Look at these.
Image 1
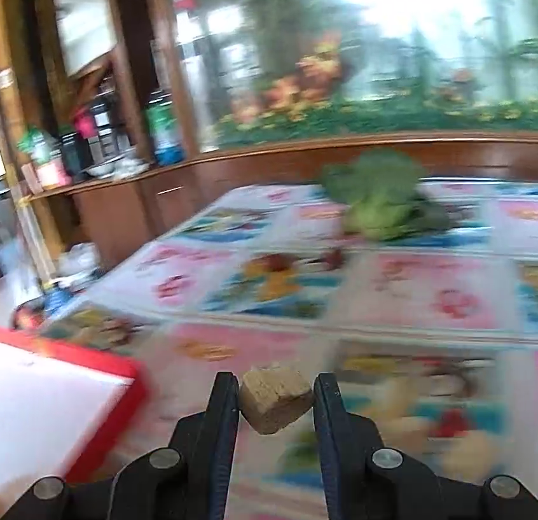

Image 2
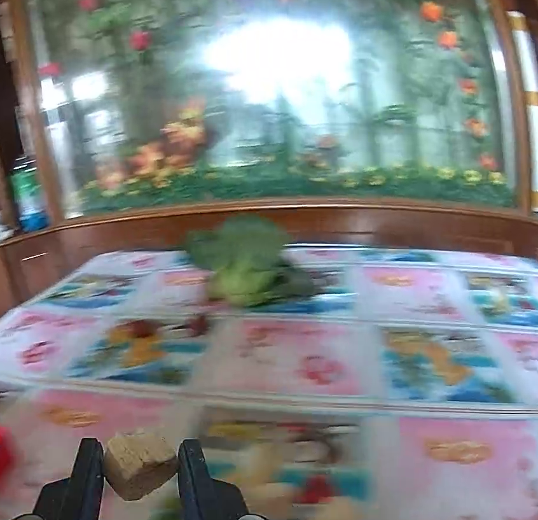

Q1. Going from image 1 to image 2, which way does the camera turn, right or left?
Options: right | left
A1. right

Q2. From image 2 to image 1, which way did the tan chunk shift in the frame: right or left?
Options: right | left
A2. right

